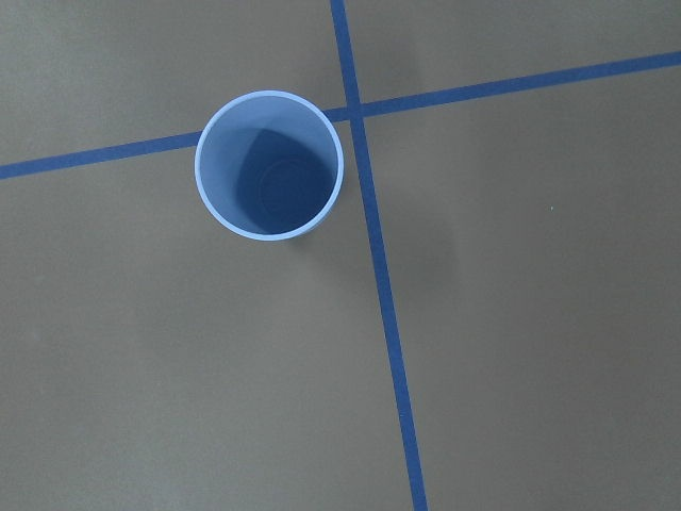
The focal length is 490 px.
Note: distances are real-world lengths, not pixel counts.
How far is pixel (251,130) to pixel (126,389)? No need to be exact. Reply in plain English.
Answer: Somewhere around 9 inches.
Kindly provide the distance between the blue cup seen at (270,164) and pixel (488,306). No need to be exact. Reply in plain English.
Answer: 7 inches or so.
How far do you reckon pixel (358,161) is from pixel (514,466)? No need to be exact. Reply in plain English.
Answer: The distance is about 10 inches.
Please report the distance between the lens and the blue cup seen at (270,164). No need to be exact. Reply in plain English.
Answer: About 14 inches from the camera.
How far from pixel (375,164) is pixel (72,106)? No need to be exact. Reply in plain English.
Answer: Approximately 9 inches.
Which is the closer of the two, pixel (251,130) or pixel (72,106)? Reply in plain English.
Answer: It's pixel (251,130).
